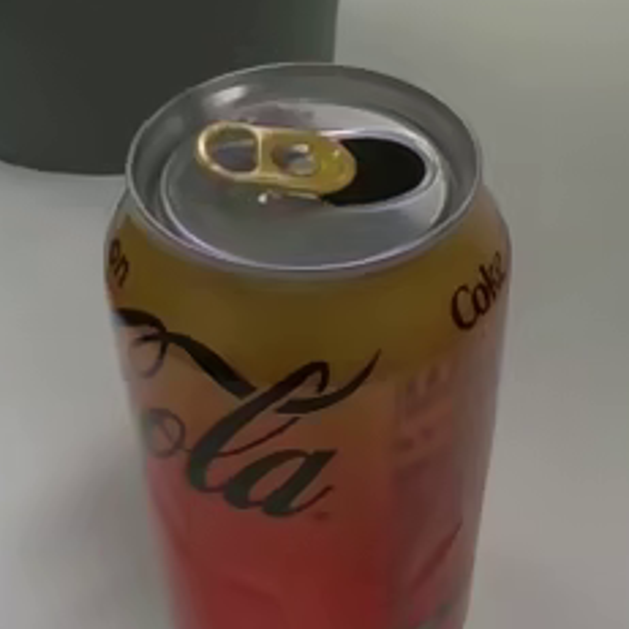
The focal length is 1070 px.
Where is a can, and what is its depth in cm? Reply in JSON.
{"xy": [309, 319], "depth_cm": 14.9}
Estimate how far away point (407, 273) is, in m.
0.15
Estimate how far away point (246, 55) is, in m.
0.36
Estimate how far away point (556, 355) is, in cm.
30.7
